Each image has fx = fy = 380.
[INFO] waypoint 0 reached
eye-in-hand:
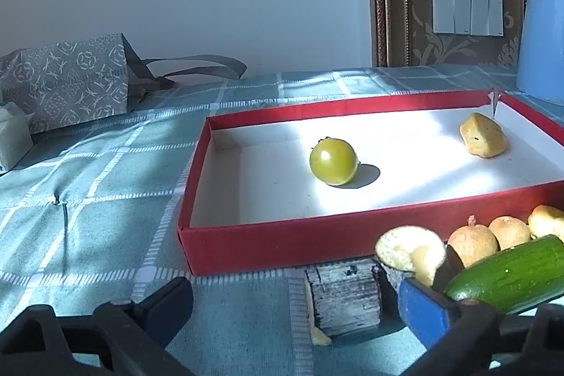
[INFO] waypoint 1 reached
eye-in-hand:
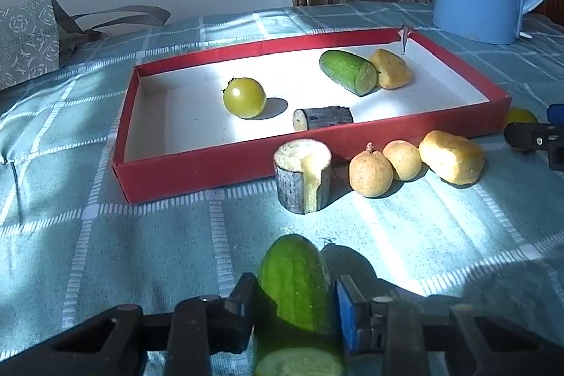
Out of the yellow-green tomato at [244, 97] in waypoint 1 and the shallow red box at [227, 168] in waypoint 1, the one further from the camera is the yellow-green tomato.
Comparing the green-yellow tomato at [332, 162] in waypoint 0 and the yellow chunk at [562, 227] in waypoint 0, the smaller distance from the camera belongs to the yellow chunk.
